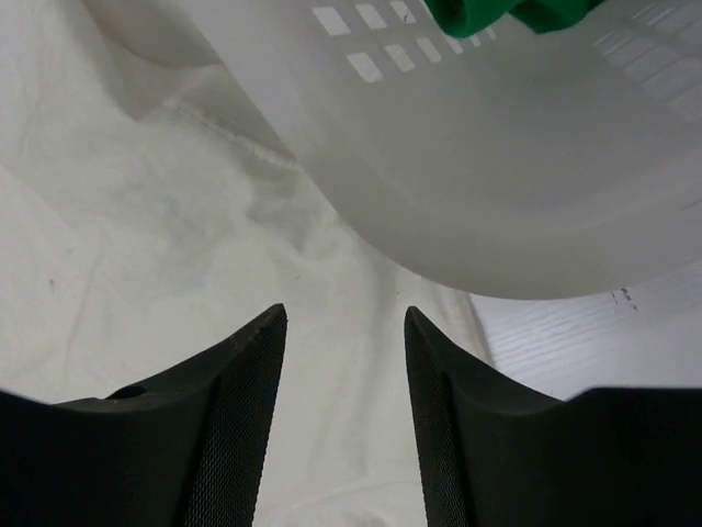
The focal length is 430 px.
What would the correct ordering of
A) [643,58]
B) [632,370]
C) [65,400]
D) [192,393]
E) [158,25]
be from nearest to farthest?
[192,393]
[643,58]
[632,370]
[158,25]
[65,400]

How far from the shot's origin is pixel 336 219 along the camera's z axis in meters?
0.20

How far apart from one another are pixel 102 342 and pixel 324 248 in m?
0.21

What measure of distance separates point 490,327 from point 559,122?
0.09 metres

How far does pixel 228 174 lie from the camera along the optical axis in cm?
21.2

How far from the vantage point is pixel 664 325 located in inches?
6.41

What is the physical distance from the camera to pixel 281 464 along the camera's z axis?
0.928ft

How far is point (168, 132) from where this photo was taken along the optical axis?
0.712 ft

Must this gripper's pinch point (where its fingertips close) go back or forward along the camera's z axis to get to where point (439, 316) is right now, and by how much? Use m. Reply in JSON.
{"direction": "forward", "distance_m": 0.048}

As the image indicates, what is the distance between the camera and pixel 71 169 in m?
0.25

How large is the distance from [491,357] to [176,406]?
0.518 ft

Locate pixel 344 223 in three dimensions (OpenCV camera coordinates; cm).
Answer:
(-0.7, -1.7, 19.8)

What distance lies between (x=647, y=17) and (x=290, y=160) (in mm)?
140

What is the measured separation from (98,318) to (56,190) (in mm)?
92

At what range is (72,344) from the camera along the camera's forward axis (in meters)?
0.33

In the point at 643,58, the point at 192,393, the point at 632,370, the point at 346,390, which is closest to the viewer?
the point at 192,393

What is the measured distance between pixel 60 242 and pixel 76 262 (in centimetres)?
1.7

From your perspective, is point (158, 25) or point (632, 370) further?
point (158, 25)

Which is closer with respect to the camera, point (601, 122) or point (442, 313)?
point (601, 122)

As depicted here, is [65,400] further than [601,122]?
Yes

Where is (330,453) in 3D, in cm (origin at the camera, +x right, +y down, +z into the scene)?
(-1.8, 11.8, 26.1)

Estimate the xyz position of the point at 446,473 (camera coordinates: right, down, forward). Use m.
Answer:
(0.015, 0.038, 0.077)

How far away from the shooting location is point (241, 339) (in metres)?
0.11

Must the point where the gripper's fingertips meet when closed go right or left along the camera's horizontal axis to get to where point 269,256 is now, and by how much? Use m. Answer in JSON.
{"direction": "left", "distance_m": 0.041}

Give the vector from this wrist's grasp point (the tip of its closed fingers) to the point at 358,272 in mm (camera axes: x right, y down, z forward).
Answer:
(5, -13, 57)

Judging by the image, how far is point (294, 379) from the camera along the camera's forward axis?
9.78 inches

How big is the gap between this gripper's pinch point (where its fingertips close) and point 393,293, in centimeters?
5.8
